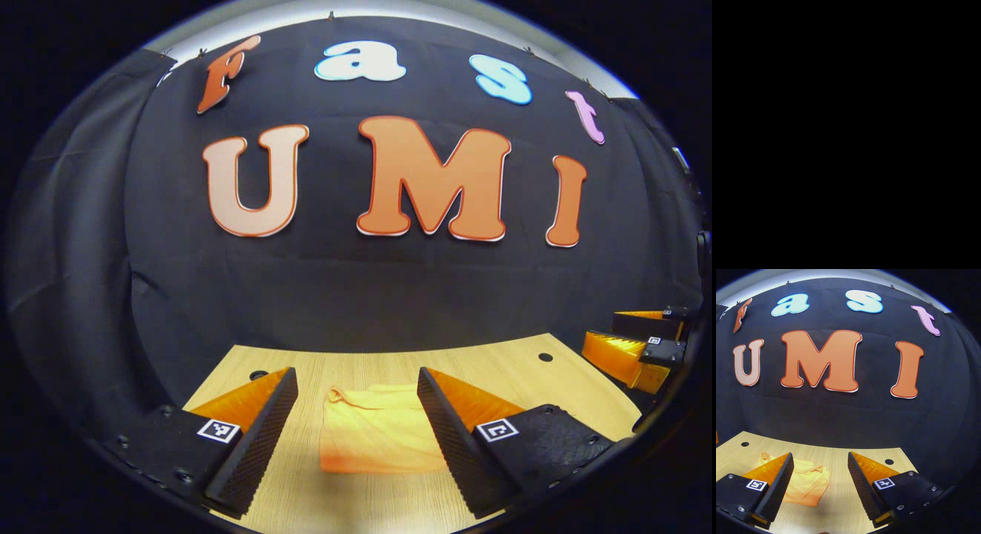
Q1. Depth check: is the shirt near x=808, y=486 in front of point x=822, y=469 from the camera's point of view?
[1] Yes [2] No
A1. 1

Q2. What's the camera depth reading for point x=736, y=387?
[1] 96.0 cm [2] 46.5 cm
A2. 2

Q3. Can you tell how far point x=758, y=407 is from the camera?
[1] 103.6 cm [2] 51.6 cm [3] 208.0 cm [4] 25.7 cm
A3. 2

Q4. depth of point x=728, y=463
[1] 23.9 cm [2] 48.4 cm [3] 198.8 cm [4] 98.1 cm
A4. 1

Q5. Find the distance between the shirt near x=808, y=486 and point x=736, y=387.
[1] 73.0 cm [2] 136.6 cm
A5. 1

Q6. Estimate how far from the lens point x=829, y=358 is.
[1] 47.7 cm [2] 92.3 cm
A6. 1

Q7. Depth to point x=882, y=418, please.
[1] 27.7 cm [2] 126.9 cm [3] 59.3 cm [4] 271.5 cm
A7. 3

